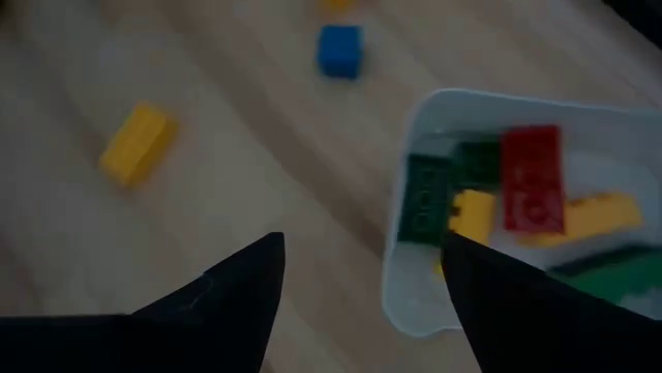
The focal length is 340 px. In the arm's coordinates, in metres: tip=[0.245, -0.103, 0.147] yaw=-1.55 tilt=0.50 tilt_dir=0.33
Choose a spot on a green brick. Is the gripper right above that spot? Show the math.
Green brick: pixel (424, 219)
Going straight down, the gripper lands at: (380, 235)
Error right in the picture ~ 0.031 m
Error up in the picture ~ 0.012 m
Picture right, in the arm's axes = (cos(yaw), sin(yaw)) = (cos(-1.55), sin(-1.55)) = (0.021, -1.000)
Picture up, in the arm's axes = (-sin(yaw), cos(yaw)) = (1.000, 0.021)
Move = error right * picture right + error up * picture up = 0.031 * (0.021, -1.000) + 0.012 * (1.000, 0.021) = (0.013, -0.031) m
New position = tip + move = (0.245, -0.103) + (0.013, -0.031) = (0.258, -0.134) m
Distance to move = sqrt(0.013**2 + (-0.031)**2) = 0.034 m
Lined up (within 0.02 m)? 0.034 >= 0.02, so no
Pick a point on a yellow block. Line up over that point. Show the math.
Yellow block: pixel (131, 155)
Going straight down, the gripper lands at: (380, 235)
Error right in the picture ~ -0.203 m
Error up in the picture ~ 0.064 m
Picture right, in the arm's axes = (cos(yaw), sin(yaw)) = (cos(-1.55), sin(-1.55)) = (0.021, -1.000)
Picture up, in the arm's axes = (-sin(yaw), cos(yaw)) = (1.000, 0.021)
Move = error right * picture right + error up * picture up = -0.203 * (0.021, -1.000) + 0.064 * (1.000, 0.021) = (0.060, 0.204) m
New position = tip + move = (0.245, -0.103) + (0.060, 0.204) = (0.305, 0.101) m
Distance to move = sqrt(0.060**2 + 0.204**2) = 0.213 m
Lined up already (within 0.02 m)? 0.213 >= 0.02, so no
